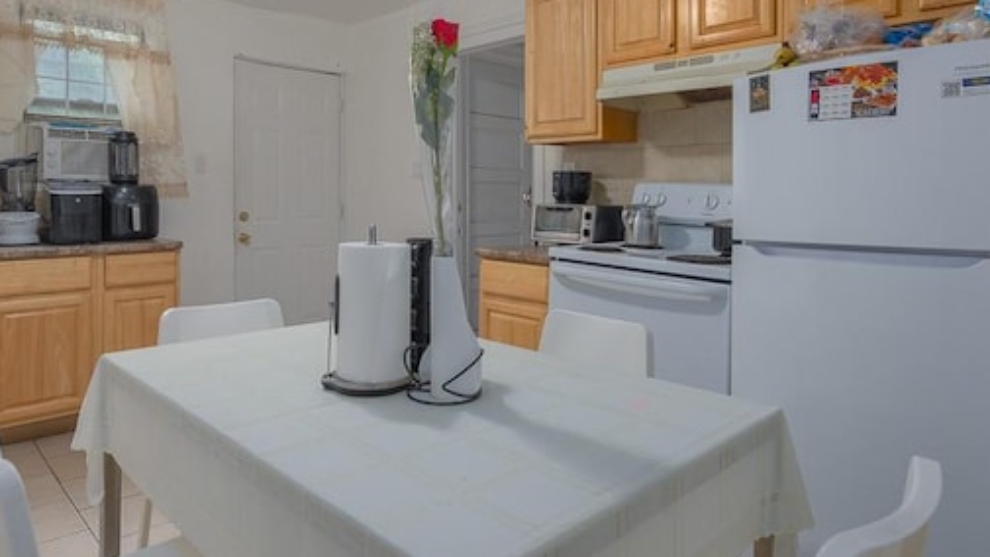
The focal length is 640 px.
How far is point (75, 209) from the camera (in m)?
3.199
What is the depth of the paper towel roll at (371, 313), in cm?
117.1
